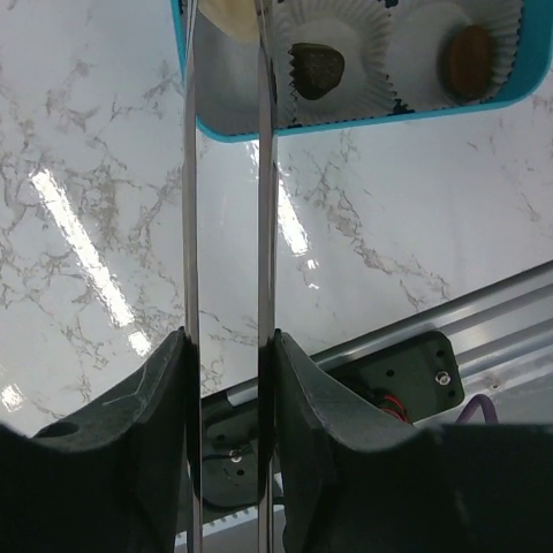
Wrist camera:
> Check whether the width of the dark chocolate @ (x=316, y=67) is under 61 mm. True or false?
true
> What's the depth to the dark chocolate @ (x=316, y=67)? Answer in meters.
about 0.254 m
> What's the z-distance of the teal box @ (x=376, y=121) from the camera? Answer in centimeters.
about 23.2 cm
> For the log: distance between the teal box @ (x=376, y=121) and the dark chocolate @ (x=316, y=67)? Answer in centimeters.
about 5.2 cm
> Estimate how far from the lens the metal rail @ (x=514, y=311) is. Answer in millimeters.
about 339 mm
